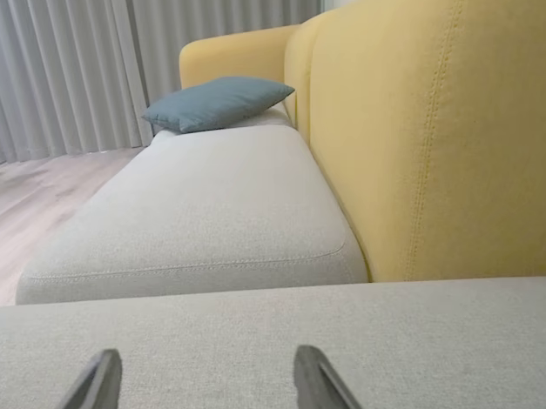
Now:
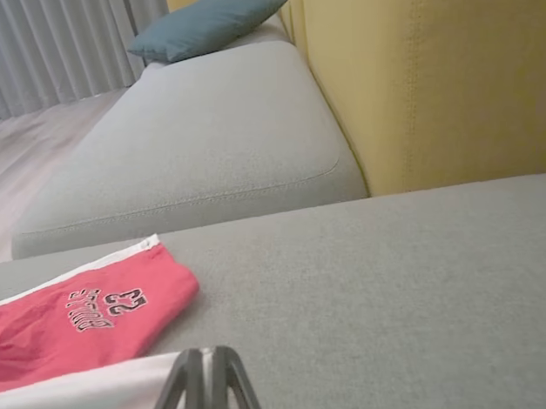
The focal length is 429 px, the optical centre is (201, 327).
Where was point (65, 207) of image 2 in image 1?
[77, 258]
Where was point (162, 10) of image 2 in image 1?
[175, 85]
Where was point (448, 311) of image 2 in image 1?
[469, 403]
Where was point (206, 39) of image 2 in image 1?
[217, 116]
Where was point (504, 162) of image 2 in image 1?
[501, 262]
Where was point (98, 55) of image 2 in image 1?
[109, 116]
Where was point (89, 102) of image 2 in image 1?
[95, 156]
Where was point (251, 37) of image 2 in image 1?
[257, 119]
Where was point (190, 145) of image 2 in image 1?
[204, 213]
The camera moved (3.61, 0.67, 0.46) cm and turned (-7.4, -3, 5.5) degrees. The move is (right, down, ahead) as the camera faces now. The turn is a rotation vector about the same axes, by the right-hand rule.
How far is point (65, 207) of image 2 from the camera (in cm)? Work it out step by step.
In image 1: (77, 258)
Lens distortion: small
Corrected for the turn = (77, 258) rotated by (7.4, 3, -5.5) degrees = (89, 213)
Disparity in x = 89 - 65 = 24 px
Pixels from centre = 89 - 201 = -112 px
Depth = (focal length * move right - pixels from centre * move ahead) / disparity = (429 * 3.61 - (-112) * 0.46) / 24 = (1548.69 - (-51.52)) / 24 = 1600.21 / 24 = 66.7 cm
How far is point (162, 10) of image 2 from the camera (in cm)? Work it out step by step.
In image 1: (175, 85)
Lens distortion: too large to triangulate
Depth by eye ≈ 311.4 cm
